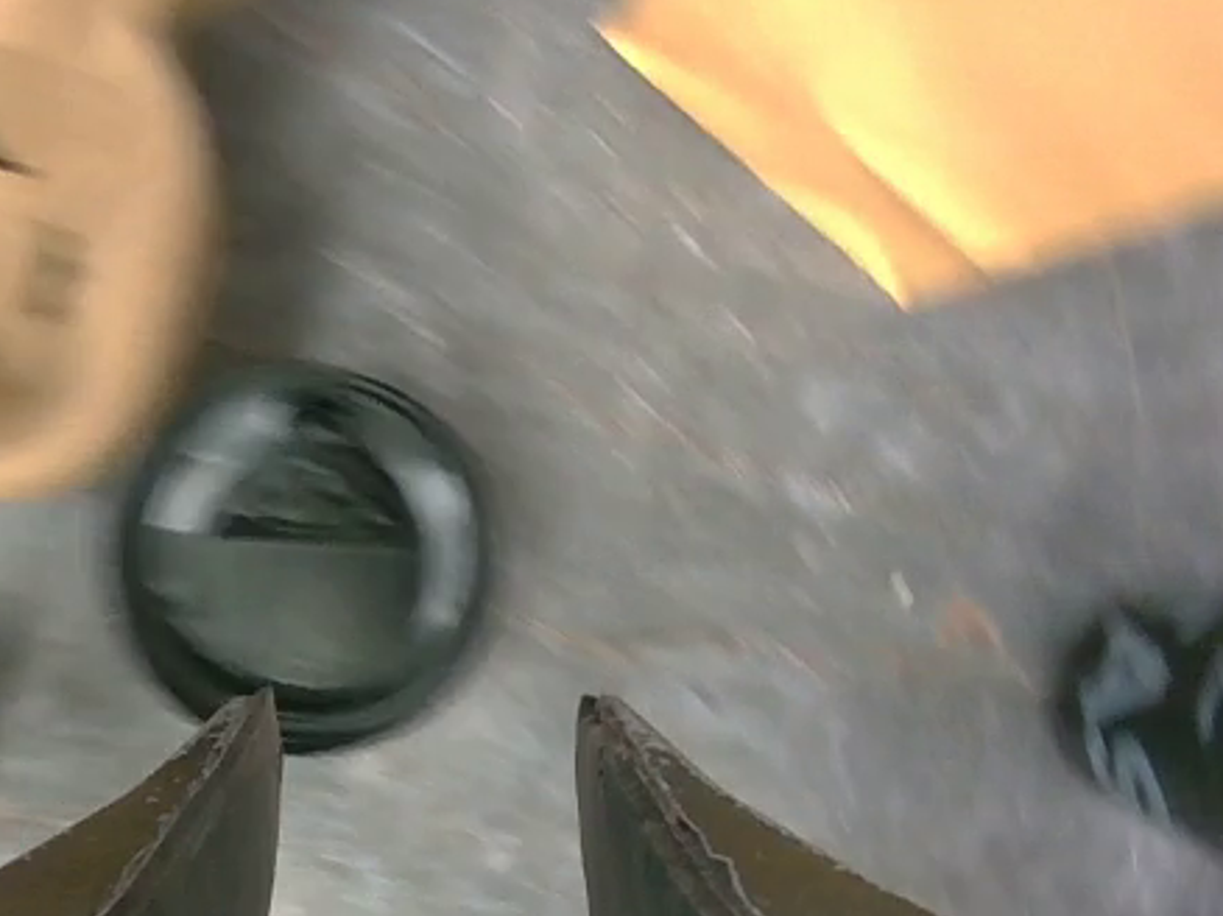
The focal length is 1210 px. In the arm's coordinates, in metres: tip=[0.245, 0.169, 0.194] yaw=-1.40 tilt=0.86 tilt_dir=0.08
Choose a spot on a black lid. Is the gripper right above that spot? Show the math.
Black lid: pixel (300, 551)
Where the gripper would land: (366, 634)
Offset right in the picture ≈ -0.017 m
Offset up in the picture ≈ 0.021 m
Picture right, in the arm's axes = (cos(yaw), sin(yaw)) = (cos(-1.40), sin(-1.40)) = (0.170, -0.985)
Picture up, in the arm's axes = (-sin(yaw), cos(yaw)) = (0.985, 0.170)
Move = offset right × picture right + offset up × picture up = -0.017 × (0.170, -0.985) + 0.021 × (0.985, 0.170) = (0.018, 0.020) m
Target = tip + move = (0.245, 0.169) + (0.018, 0.020) = (0.263, 0.189) m
Distance to move = √(0.018² + 0.020²) = 0.027 m
Lined up (within 0.02 m)? 0.027 ≥ 0.02, so no
